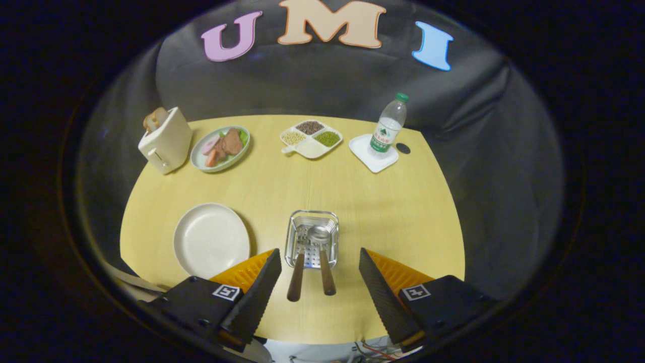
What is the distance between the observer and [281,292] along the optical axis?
26.5cm

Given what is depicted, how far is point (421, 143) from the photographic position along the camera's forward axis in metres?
0.554

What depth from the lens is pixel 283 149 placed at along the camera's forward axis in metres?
0.451

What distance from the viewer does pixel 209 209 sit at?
327mm

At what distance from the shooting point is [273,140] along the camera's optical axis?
1.650 feet

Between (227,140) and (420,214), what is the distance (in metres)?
0.627

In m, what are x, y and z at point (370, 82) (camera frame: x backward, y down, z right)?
(-0.476, -0.450, 0.168)

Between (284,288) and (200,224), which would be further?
(200,224)

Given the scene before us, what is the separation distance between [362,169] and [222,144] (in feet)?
1.444

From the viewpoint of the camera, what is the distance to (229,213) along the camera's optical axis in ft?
1.078

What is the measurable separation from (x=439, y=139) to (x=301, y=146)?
638mm

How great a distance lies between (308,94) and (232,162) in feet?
1.360

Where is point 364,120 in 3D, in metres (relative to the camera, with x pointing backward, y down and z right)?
(-0.642, -0.334, 0.166)

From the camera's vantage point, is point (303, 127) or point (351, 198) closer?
point (351, 198)

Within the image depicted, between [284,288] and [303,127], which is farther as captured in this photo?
[303,127]

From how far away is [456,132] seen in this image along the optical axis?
0.517 meters

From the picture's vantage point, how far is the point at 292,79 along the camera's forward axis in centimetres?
48.7
